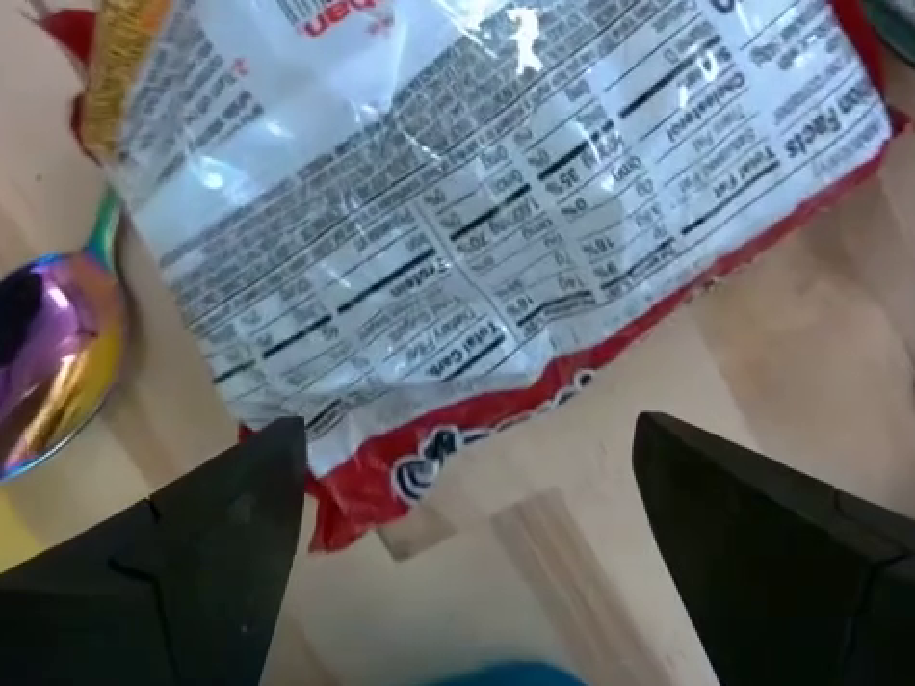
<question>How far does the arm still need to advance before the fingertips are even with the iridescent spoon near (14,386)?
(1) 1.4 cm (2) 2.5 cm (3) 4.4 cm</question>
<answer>(2) 2.5 cm</answer>
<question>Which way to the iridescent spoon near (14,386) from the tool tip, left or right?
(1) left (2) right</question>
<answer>(1) left</answer>
